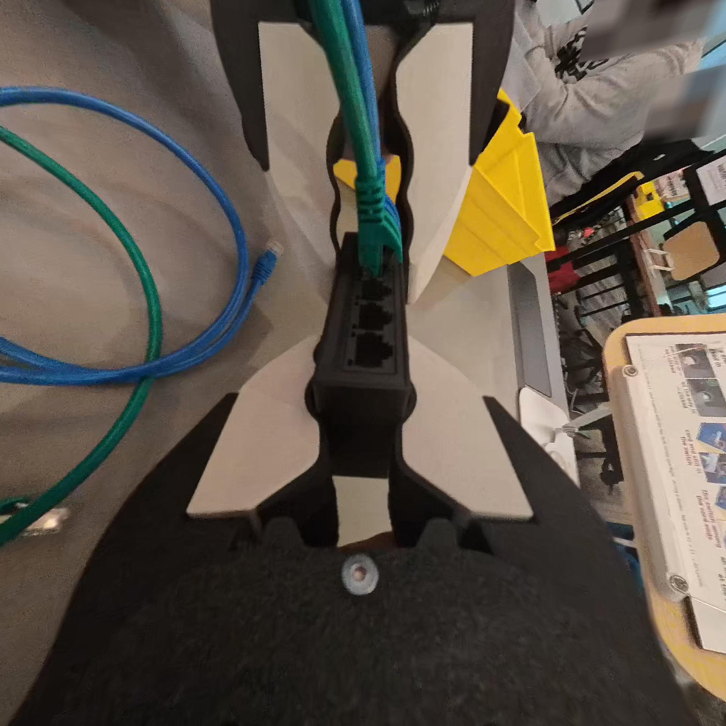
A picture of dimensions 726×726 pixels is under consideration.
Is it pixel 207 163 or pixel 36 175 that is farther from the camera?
pixel 207 163

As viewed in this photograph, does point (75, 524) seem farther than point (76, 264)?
No

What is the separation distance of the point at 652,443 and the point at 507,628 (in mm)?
367

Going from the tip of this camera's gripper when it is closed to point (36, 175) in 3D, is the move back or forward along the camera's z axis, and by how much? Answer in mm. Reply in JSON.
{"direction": "forward", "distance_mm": 18}

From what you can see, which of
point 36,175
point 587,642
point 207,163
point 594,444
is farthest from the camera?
point 594,444

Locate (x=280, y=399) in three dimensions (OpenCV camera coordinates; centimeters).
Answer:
(-2.5, 1.1, 9.1)

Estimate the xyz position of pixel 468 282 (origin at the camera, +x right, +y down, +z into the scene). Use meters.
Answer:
(0.149, -0.114, 0.431)

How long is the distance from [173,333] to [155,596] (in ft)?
0.546

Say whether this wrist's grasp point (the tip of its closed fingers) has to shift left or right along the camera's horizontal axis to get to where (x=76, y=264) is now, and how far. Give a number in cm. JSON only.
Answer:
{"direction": "left", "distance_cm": 15.2}

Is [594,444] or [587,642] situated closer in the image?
[587,642]

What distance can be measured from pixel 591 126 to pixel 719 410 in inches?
36.84

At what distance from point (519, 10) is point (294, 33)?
3.586ft

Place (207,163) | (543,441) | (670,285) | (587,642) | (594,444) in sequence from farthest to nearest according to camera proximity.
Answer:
(594,444) > (670,285) > (543,441) > (207,163) > (587,642)

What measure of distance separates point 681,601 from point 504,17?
1.363 ft

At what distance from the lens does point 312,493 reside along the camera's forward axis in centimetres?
7.2

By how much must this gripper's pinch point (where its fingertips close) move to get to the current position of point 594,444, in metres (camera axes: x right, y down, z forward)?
(1.888, 0.673, 2.335)

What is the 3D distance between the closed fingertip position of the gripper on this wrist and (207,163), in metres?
0.197

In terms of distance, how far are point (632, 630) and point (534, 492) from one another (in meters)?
0.024

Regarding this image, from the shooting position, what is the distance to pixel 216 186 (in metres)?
0.191

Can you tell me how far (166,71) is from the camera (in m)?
0.223

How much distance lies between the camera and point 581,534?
0.192 ft

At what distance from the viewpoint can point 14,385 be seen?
0.453ft

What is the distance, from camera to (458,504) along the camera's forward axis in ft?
0.209

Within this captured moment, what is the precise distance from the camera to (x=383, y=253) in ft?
0.353

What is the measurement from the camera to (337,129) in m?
0.111

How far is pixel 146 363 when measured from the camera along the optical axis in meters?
0.157

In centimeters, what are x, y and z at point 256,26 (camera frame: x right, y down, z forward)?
(-3.4, -10.6, 9.6)
